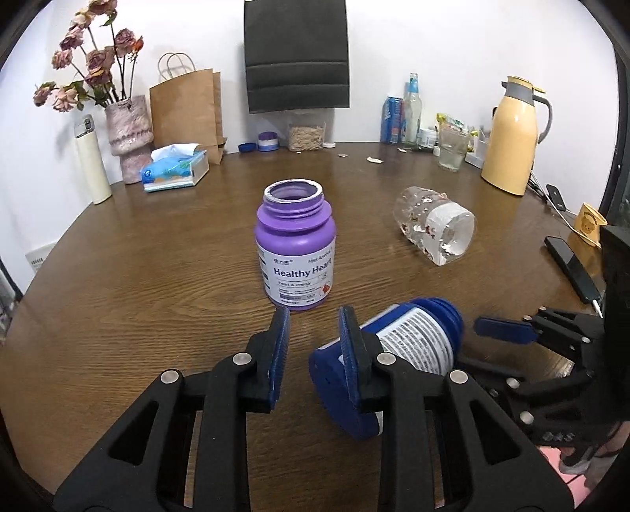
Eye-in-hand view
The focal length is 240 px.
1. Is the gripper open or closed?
It is open.
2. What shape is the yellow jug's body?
The yellow jug's body is roughly cylindrical, narrowing towards the top.
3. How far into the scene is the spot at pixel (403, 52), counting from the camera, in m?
0.560
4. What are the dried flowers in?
The dried flowers are in a pink vase.
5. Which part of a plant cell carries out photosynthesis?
The chloroplast
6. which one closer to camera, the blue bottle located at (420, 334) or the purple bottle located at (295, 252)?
blue bottle
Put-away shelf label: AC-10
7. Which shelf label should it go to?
It should go to shelf AC-10.
